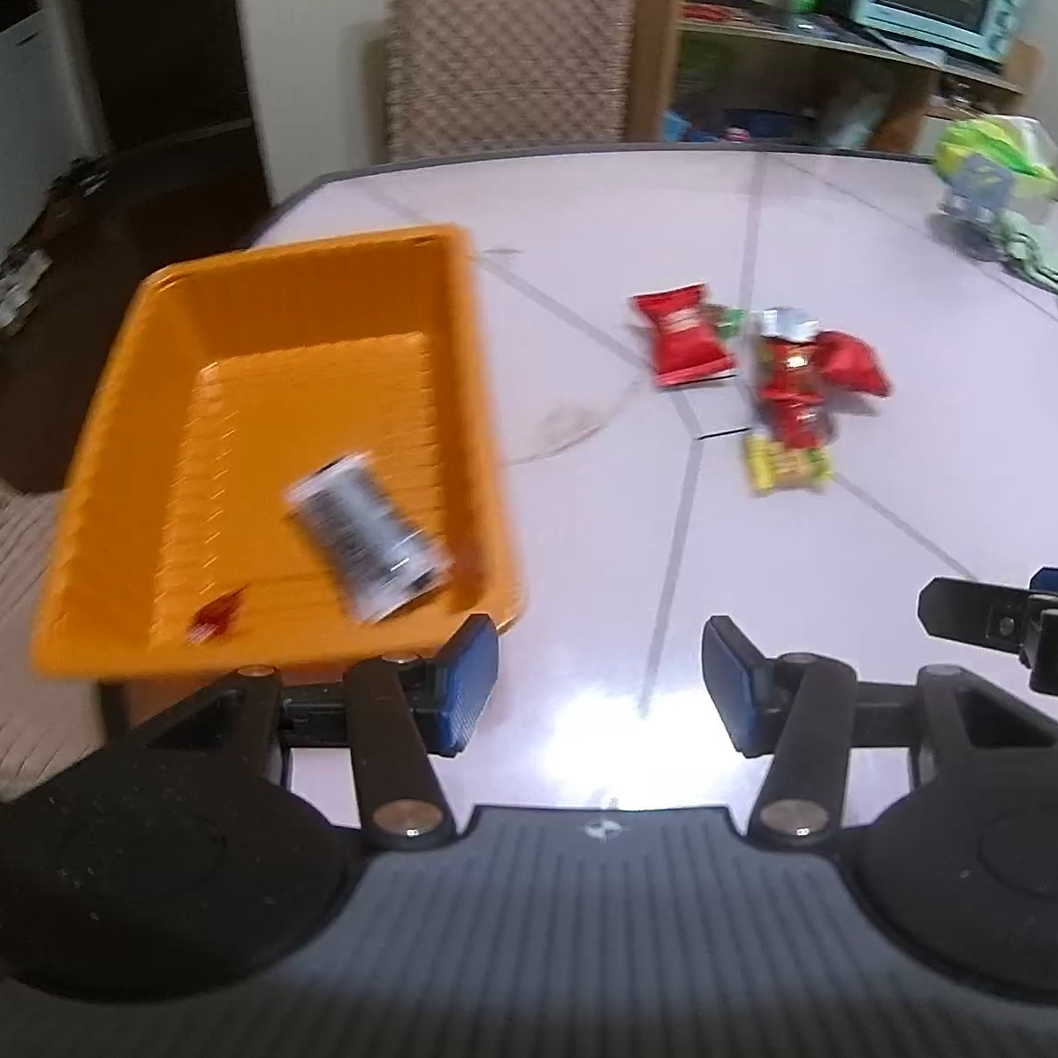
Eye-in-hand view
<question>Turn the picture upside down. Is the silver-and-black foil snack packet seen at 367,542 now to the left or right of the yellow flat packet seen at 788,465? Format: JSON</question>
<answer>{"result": "right"}</answer>
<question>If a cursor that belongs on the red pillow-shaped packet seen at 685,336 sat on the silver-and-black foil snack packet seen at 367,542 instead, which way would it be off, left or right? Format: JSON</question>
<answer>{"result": "left"}</answer>
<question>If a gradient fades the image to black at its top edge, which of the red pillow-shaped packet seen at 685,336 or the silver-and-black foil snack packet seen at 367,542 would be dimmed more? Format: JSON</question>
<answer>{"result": "the red pillow-shaped packet"}</answer>
